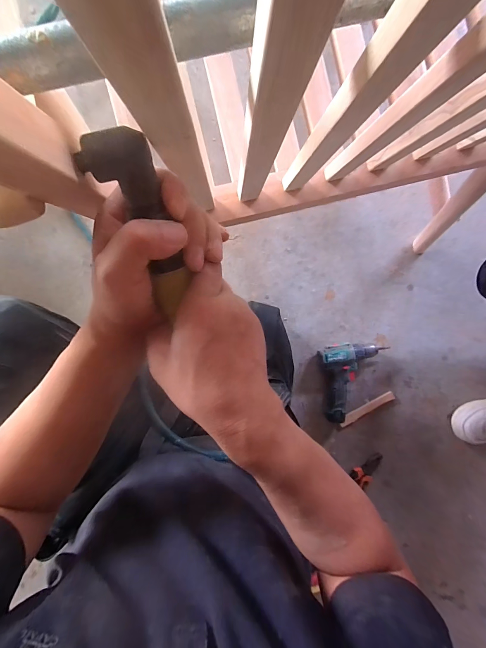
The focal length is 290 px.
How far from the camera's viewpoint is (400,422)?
82.8 centimetres

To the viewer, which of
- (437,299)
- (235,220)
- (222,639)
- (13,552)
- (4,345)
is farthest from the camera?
(437,299)

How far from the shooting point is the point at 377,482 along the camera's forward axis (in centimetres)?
80.0

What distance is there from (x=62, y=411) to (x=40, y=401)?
0.93 inches

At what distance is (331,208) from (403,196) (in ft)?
0.63

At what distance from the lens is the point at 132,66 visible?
111 millimetres

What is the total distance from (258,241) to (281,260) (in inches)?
3.30

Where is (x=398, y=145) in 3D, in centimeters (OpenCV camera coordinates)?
(19.1, -21.9, 35.5)

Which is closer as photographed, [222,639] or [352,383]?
[222,639]

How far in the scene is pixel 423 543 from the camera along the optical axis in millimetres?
771

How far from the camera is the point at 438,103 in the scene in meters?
0.23

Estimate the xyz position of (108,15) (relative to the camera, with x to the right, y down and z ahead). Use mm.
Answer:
(-41, -93, 87)

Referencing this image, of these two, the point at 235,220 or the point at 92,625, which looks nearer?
the point at 92,625

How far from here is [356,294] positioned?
81.7 centimetres

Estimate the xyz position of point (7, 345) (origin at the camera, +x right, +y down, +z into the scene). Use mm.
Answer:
(-297, 27, 364)

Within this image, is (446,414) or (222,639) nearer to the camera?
(222,639)

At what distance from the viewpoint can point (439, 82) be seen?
0.649 ft

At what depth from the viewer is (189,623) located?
204 millimetres

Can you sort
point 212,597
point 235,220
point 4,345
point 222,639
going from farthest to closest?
point 235,220, point 4,345, point 212,597, point 222,639

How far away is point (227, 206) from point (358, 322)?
552mm

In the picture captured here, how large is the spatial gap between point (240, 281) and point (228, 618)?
26.23 inches

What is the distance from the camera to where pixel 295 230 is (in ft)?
2.66

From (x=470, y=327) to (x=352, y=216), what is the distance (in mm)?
473
